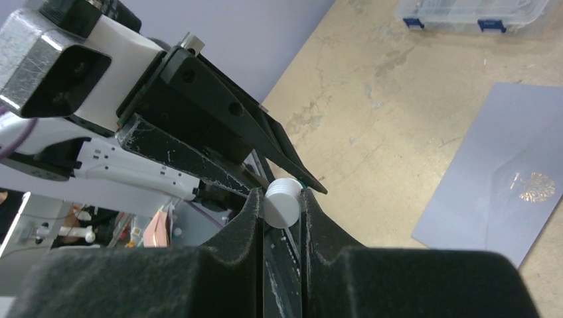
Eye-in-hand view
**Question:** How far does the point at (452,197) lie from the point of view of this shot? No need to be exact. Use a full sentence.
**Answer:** The distance from the camera to the point at (452,197) is 14 in.

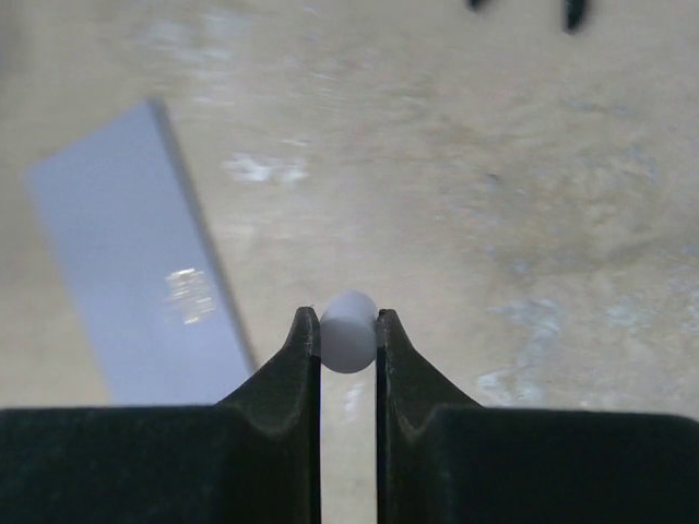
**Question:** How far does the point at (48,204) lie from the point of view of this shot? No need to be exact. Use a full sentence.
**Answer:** The distance from the camera to the point at (48,204) is 12 in.

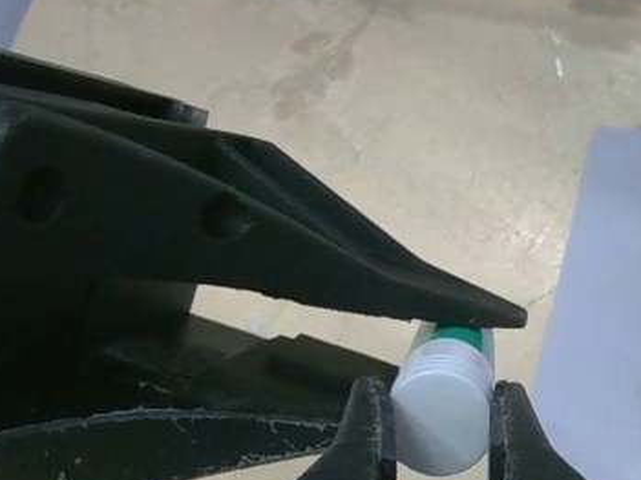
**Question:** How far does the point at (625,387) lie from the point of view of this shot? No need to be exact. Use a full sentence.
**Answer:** The distance from the camera to the point at (625,387) is 12 in.

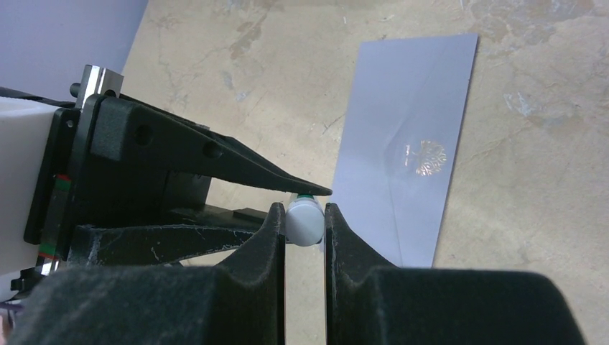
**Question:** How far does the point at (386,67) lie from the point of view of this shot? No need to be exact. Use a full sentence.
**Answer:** The distance from the camera to the point at (386,67) is 12 in.

